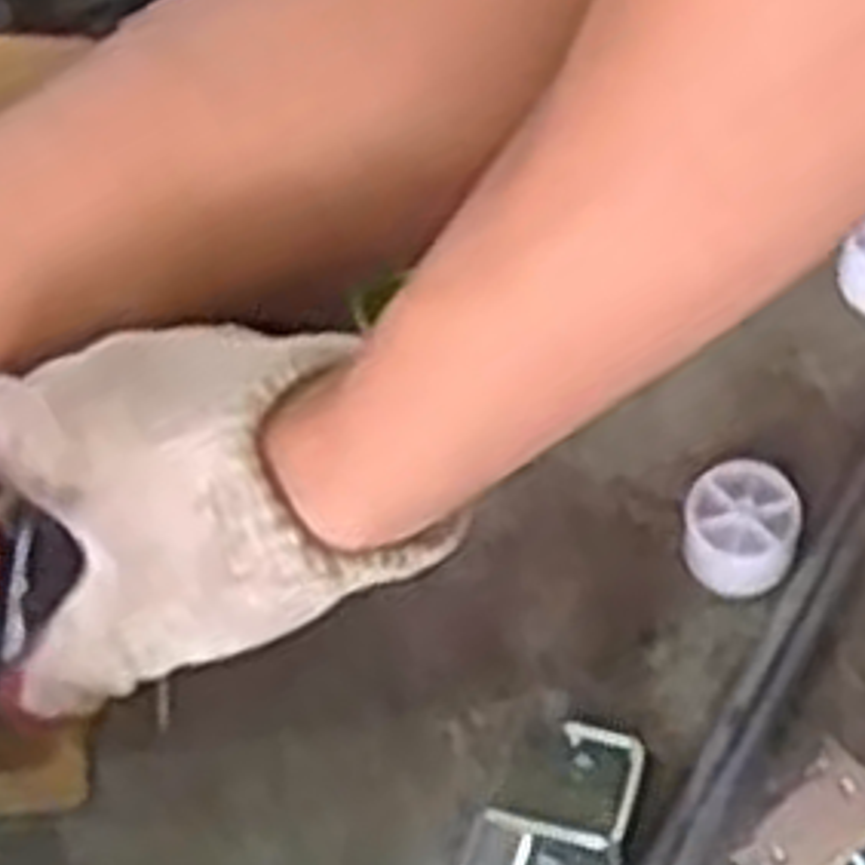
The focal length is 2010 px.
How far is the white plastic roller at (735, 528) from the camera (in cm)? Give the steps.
Endpoints: (742, 457), (742, 599)
Actual size ≈ 4.3 cm
Size in pixels = 599 - 457 = 142 px
Distance from the camera = focal length * actual size / size in pixels = 2010 * 4.3 / 142 = 60.9 cm
